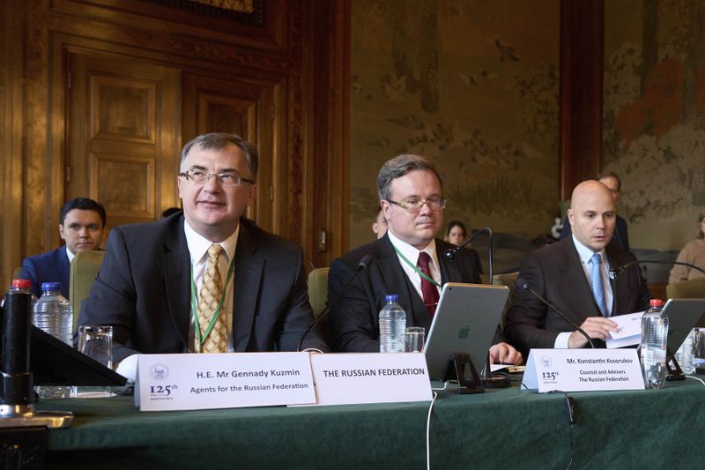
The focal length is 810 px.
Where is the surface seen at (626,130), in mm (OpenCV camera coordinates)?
(2887, -1106, 8562)

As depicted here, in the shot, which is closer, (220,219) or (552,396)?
(552,396)

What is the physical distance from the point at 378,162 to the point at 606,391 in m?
5.70

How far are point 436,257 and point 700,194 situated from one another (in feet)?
18.0

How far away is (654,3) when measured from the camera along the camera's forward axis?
27.2 feet

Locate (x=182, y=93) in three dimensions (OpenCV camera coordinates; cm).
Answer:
(-139, -116, 665)

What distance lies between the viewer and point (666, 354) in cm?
246

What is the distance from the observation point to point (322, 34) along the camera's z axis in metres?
7.40

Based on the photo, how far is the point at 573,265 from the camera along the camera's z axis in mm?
3504

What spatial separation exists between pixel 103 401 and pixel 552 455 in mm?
1051

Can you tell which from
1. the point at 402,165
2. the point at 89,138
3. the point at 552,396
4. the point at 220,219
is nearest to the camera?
the point at 552,396

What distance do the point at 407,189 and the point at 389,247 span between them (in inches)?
9.3

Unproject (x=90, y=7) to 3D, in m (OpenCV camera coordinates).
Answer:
(-1.98, -1.72, 6.14)

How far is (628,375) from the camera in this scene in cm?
220

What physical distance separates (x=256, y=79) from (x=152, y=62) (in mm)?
959

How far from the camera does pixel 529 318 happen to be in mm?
3385

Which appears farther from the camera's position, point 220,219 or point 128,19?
point 128,19

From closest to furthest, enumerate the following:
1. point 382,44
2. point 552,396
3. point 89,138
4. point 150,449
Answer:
1. point 150,449
2. point 552,396
3. point 89,138
4. point 382,44

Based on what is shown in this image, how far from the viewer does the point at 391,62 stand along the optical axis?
7863 mm

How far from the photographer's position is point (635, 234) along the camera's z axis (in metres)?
8.38

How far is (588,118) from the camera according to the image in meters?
8.91

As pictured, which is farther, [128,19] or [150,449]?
[128,19]

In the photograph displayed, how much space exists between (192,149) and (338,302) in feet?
2.63
